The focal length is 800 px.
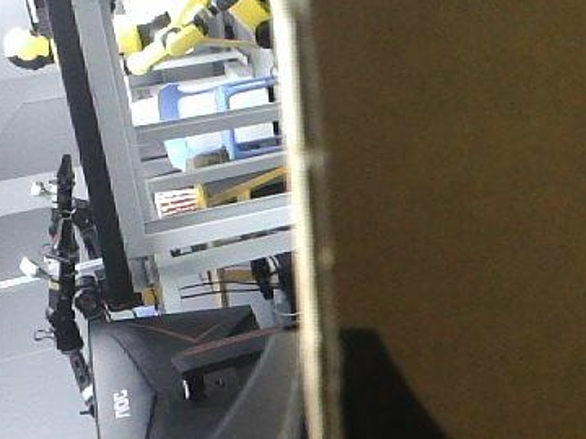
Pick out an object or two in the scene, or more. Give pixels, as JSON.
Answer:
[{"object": "board", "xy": [572, 122]}]

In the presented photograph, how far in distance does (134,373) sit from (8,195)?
162.11 inches

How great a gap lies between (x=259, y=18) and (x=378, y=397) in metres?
3.53

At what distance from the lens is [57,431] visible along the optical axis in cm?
345.9

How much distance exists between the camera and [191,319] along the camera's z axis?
1865 mm

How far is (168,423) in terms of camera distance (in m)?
1.55

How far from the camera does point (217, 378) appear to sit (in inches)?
64.26

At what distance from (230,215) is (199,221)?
0.08 metres

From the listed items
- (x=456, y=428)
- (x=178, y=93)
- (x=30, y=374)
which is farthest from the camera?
(x=178, y=93)

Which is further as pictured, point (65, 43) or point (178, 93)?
point (178, 93)

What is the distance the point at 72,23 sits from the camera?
1.64 m

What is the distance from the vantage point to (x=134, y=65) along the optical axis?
11.430 feet

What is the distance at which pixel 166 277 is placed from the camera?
2.03 meters

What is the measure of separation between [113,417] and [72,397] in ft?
7.13

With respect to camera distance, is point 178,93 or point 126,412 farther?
point 178,93

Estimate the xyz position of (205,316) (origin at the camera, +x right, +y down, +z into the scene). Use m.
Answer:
(-0.201, 0.224, 1.891)

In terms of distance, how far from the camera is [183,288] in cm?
224.6

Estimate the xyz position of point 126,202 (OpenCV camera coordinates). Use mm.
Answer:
(-370, -39, 1804)
